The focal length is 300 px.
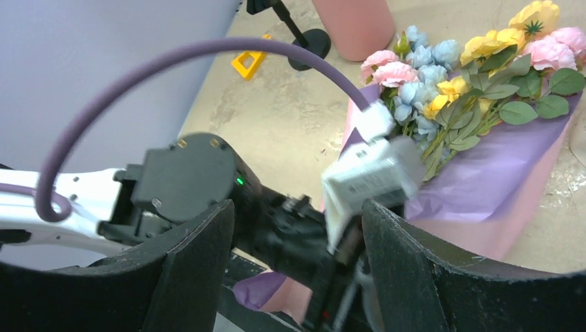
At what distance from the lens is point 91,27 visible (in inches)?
27.16

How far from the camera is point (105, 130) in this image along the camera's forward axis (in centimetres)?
74.9

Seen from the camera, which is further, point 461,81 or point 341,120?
point 341,120

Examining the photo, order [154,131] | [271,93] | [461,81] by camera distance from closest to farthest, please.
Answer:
[461,81]
[271,93]
[154,131]

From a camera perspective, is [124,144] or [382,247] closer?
[382,247]

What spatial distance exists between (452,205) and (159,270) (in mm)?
446

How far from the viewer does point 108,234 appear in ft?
0.783

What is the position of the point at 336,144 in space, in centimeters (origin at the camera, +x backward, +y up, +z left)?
(-57.5, 5.0, -7.3)

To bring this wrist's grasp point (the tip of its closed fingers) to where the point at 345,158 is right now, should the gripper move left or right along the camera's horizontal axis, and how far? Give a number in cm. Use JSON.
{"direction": "right", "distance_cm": 2.9}

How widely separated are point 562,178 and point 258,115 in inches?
22.36

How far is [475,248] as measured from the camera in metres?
0.403

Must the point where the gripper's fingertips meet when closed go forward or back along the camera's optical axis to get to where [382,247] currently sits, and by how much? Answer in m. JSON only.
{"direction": "back", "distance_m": 0.034}

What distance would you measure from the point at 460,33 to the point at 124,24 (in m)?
0.765

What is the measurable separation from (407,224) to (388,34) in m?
0.562

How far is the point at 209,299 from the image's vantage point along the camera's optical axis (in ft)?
0.364

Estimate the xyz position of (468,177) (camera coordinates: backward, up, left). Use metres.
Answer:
(-0.437, -0.011, -0.250)

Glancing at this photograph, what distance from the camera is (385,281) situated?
111 mm

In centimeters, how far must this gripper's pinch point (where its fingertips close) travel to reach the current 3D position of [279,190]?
45.8

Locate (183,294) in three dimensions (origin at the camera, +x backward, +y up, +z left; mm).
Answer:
(-87, -36, 34)

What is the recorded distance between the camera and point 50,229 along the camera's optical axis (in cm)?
25.5

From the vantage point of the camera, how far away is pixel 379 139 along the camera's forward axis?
180 millimetres

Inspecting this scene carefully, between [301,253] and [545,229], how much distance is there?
0.348 meters

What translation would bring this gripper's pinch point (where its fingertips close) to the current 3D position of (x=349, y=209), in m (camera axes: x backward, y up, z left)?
(-0.024, 0.003, -0.031)

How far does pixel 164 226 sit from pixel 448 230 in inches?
14.79

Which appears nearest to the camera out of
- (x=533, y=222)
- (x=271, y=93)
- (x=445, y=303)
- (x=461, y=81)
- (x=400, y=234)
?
(x=445, y=303)

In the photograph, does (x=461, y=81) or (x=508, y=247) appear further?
(x=461, y=81)

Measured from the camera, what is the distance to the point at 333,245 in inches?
7.14
